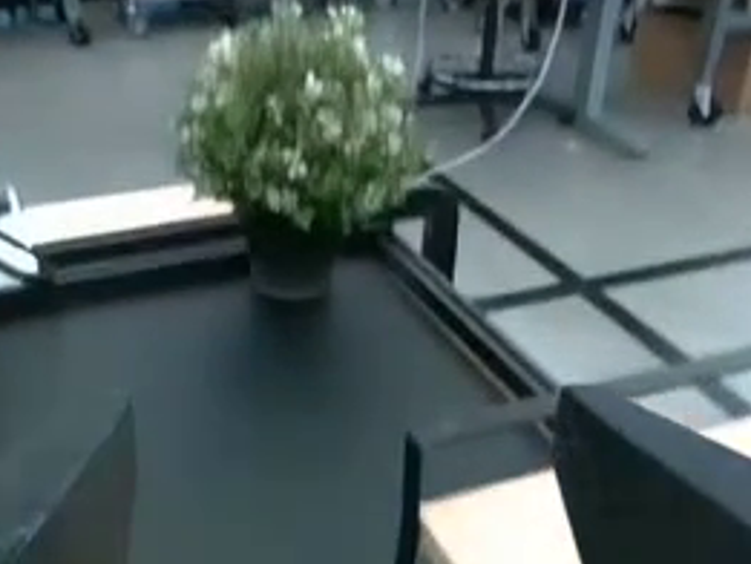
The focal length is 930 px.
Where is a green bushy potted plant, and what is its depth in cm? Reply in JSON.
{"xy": [297, 119], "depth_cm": 61.1}
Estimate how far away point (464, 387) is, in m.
0.628
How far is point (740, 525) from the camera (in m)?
0.071
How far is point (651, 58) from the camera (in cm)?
371.9
